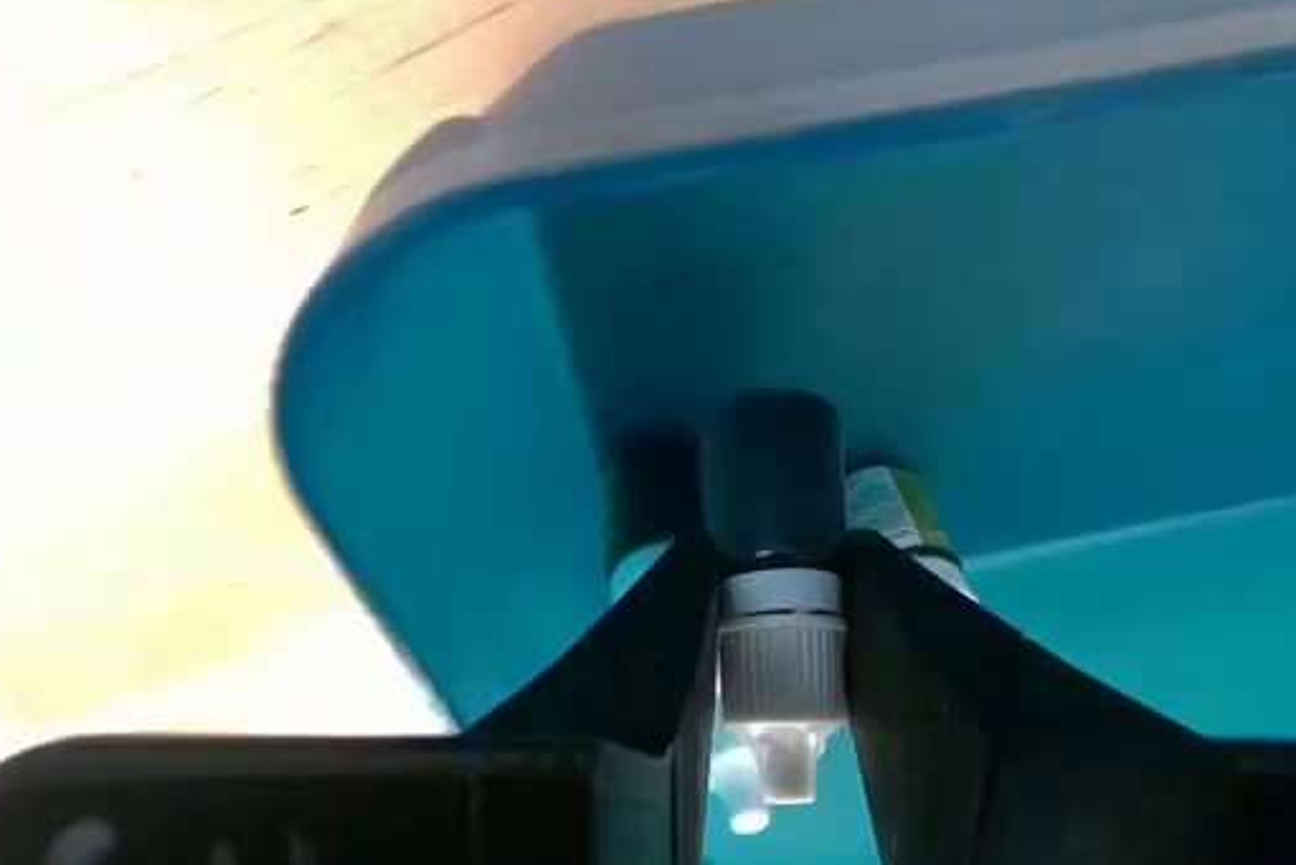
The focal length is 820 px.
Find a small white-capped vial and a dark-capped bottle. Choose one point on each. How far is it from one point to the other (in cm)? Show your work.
Small white-capped vial: at (777, 686), depth: about 9.1 cm
Dark-capped bottle: at (772, 473), depth: about 10.2 cm
Gap in the image plane: about 2.3 cm
Depth gap = 10.2 - 9.1 = 1.1 cm
Total distance = sqrt(gap in the image plane^2 + depth gap^2) = sqrt(2.3^2 + 1.1^2) = 2.5 cm
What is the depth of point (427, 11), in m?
0.097
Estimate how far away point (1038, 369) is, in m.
0.140
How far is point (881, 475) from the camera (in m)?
0.146
